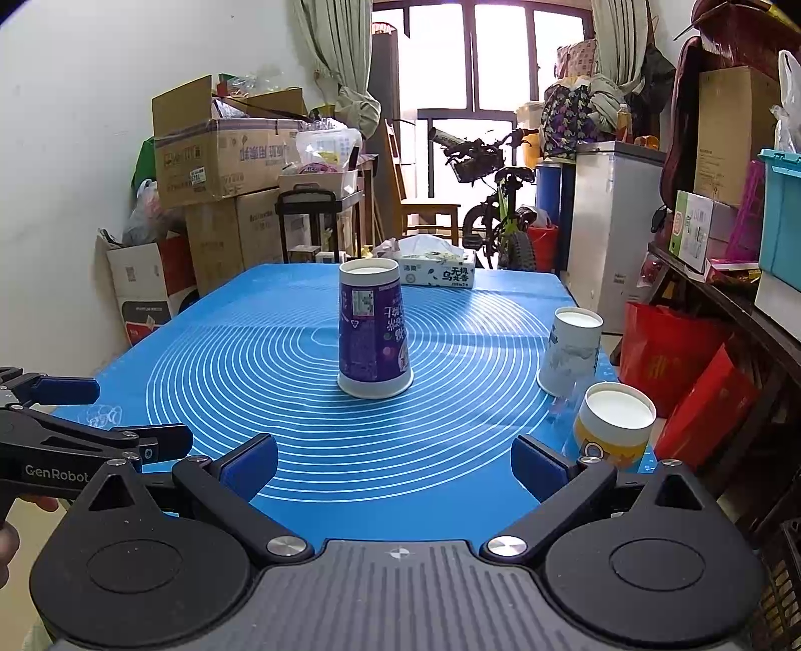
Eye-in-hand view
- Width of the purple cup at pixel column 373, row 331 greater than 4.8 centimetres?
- yes
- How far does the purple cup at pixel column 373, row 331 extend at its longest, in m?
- 0.141 metres
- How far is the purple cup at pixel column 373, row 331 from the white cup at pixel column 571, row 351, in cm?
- 19.4 centimetres
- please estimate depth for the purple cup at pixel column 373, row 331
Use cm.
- 34.5 centimetres
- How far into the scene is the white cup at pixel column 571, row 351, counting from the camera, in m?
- 0.342 metres
